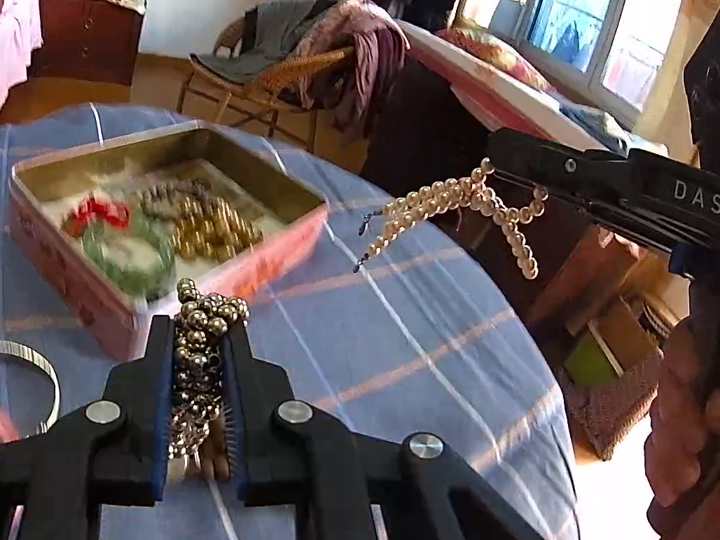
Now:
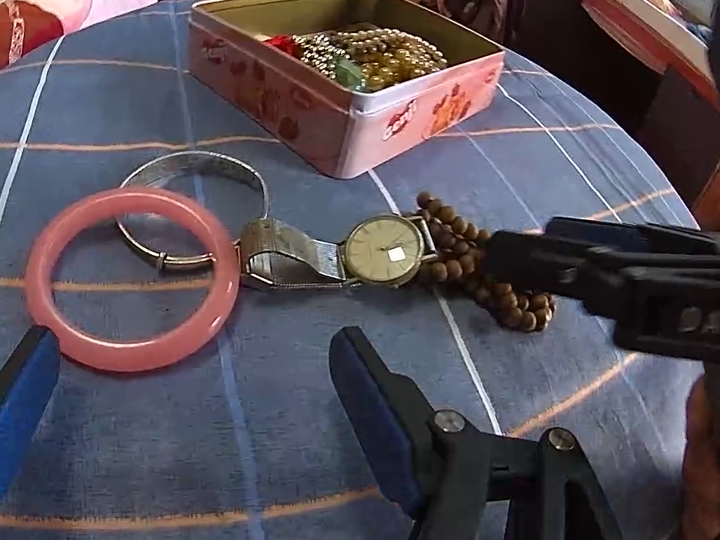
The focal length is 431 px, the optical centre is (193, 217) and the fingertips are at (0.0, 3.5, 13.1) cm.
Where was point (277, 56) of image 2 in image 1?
[74, 252]
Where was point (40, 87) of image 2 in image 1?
out of view
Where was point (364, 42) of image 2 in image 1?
[183, 204]
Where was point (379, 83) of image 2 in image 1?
[189, 250]
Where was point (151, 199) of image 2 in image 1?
out of view
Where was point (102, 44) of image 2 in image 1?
out of view
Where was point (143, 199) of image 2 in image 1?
out of view
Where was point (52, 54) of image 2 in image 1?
out of view
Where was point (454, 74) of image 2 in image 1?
[259, 250]
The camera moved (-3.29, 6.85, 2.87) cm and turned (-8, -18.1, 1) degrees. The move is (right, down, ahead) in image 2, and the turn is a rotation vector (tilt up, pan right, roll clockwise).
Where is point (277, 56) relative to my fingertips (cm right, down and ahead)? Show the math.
Match in image 1: (74, 252)
Lens distortion: too large to triangulate
Depth by eye ≈ 20.6 cm
Right of the camera ≈ 4.3 cm
Down from the camera ≈ -8.2 cm
From the fingertips = (right, down, depth) − fingertips = (4.3, -8.2, 20.6) − (0.0, 3.5, 13.1) = (4.3, -11.7, 7.5) cm
Between the fingers? no
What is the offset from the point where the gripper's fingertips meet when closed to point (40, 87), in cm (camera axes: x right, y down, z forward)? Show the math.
Match in image 1: out of view, so can't triangulate
Depth by eye ≈ 25.3 cm
Right of the camera ≈ -9.7 cm
Down from the camera ≈ -8.3 cm
From the fingertips = (right, down, depth) − fingertips = (-9.7, -8.3, 25.3) − (0.0, 3.5, 13.1) = (-9.7, -11.8, 12.2) cm
Between the fingers? no
